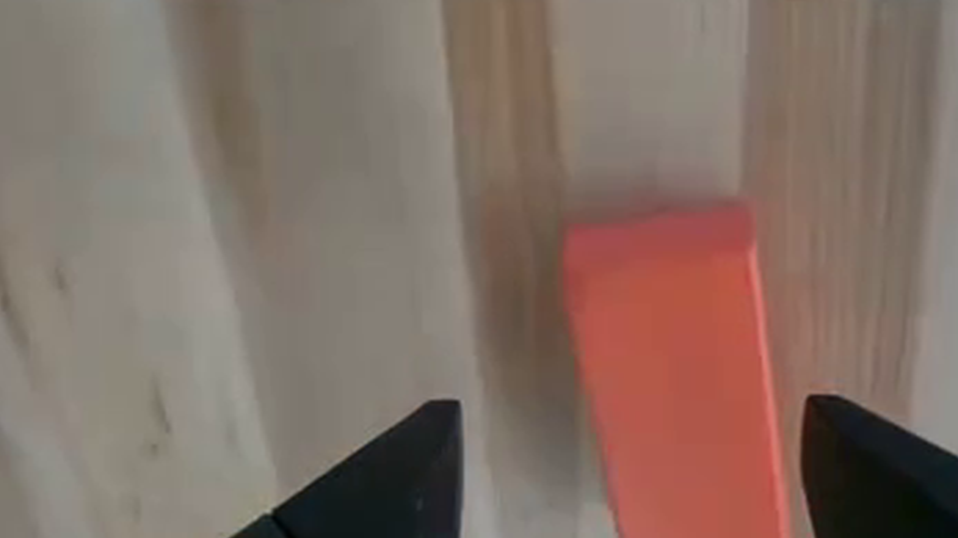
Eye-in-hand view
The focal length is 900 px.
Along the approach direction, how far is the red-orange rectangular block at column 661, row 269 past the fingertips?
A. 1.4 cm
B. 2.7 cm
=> B. 2.7 cm
